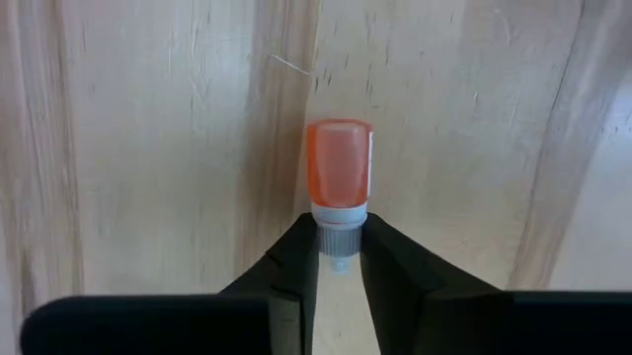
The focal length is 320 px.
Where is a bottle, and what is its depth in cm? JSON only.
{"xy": [339, 137], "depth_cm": 9.3}
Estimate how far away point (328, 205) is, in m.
0.097
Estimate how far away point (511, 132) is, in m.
0.108
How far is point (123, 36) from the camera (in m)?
0.096
